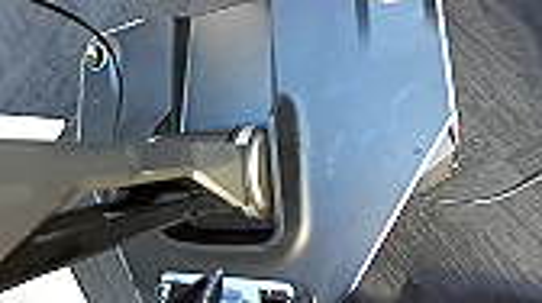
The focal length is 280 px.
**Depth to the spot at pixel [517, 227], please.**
Roughly 57.1 cm from the viewpoint.

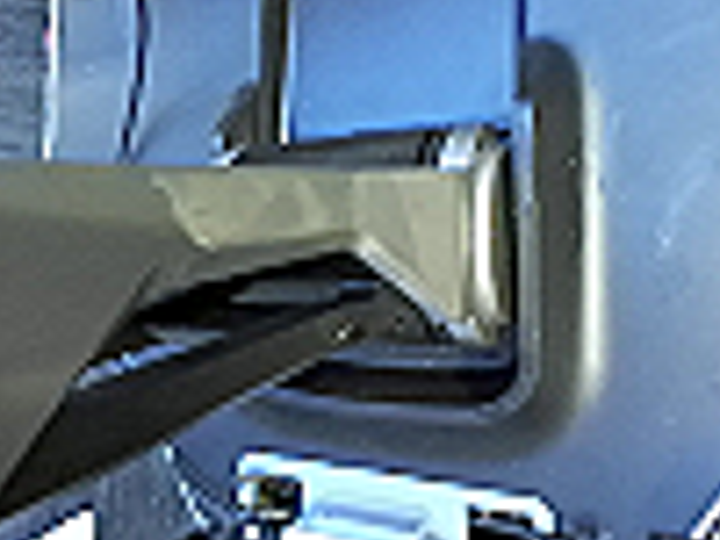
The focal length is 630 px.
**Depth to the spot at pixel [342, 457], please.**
Roughly 43.8 cm from the viewpoint.

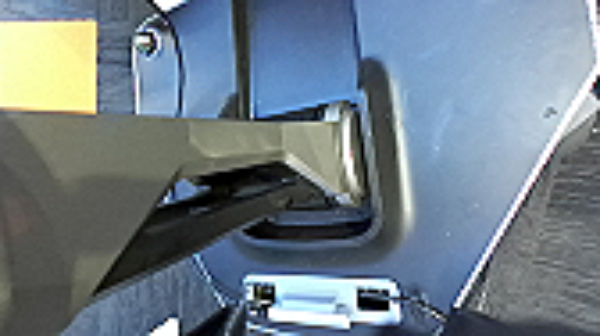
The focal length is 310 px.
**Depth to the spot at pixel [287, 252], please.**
Roughly 44.2 cm from the viewpoint.

